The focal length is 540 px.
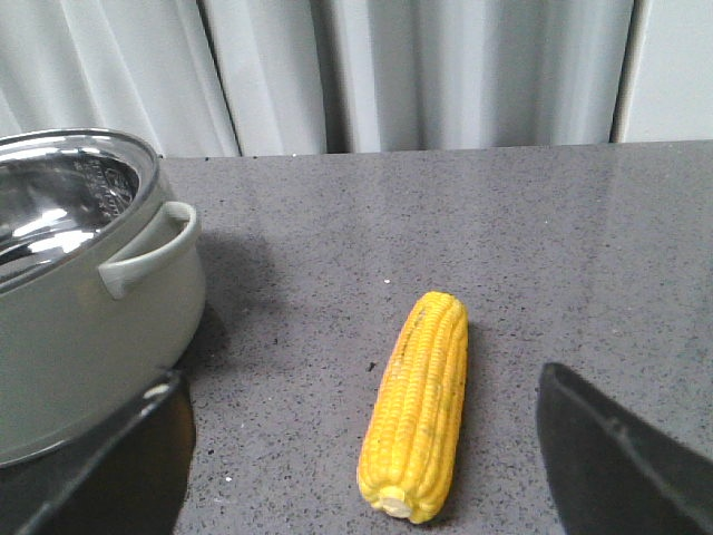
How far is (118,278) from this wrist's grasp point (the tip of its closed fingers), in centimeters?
24.0

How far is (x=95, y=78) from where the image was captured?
68.1 centimetres

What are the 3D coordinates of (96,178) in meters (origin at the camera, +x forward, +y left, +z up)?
(0.436, 0.210, 0.061)

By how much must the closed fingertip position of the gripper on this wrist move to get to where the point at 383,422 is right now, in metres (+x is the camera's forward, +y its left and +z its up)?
(0.178, -0.012, -0.059)

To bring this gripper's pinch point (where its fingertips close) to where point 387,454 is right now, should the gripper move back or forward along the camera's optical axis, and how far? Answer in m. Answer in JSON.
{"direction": "forward", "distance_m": 0.162}

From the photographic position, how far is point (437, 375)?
31.9 centimetres

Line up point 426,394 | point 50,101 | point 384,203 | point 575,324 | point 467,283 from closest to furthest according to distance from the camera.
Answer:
point 426,394 < point 575,324 < point 467,283 < point 384,203 < point 50,101

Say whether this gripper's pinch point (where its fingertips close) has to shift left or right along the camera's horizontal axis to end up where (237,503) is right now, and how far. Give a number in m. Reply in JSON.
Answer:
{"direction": "left", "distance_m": 0.072}

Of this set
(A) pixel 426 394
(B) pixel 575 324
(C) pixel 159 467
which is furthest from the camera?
(B) pixel 575 324

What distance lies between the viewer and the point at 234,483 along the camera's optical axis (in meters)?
0.328

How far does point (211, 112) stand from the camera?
26.54 inches

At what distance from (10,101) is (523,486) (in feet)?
2.493

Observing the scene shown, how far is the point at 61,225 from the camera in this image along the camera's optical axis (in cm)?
45.8

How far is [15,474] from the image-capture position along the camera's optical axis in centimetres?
34.3

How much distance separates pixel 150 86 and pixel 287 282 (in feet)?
1.136

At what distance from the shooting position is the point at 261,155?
0.708m

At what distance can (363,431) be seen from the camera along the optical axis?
1.137 feet

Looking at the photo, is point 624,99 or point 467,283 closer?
point 467,283

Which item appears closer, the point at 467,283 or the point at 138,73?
the point at 467,283

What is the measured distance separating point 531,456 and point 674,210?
0.309 metres

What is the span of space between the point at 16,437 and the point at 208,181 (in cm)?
39.1

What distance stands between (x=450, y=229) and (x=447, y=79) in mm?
215

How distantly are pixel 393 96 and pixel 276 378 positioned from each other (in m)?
0.399

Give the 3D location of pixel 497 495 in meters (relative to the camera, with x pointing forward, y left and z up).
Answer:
(0.304, -0.076, -0.133)

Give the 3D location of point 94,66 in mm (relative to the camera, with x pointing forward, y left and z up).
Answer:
(670, 325, 231)

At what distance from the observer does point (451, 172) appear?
610 mm

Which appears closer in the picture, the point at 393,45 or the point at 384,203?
the point at 384,203
